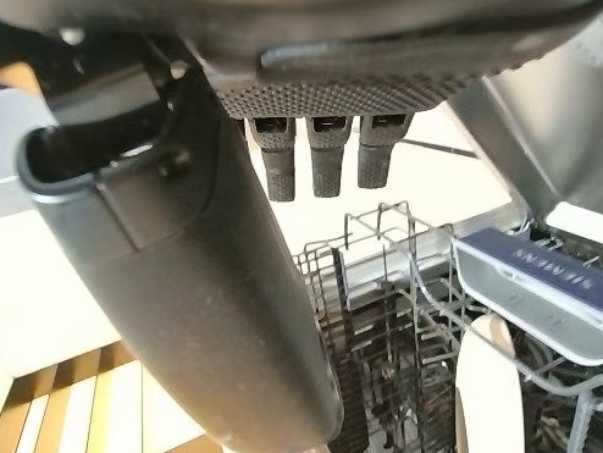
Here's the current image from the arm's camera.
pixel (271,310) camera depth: 0.066m
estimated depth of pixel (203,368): 0.064m
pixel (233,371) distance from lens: 0.066m
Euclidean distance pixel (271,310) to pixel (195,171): 0.028m
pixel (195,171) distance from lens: 0.052m
